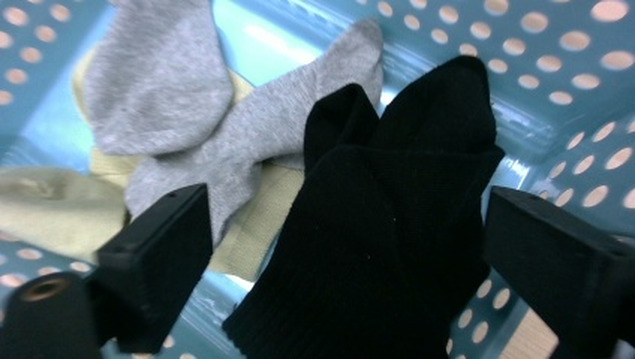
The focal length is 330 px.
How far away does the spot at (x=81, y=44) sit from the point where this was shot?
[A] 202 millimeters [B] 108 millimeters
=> A
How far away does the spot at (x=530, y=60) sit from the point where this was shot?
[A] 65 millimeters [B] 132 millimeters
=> B
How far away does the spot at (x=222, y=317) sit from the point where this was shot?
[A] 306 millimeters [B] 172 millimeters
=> B
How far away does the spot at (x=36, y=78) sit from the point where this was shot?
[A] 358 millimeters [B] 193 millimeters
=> B
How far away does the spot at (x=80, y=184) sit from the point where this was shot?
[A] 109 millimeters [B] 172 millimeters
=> B
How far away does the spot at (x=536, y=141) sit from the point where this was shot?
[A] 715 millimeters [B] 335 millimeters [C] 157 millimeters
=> C
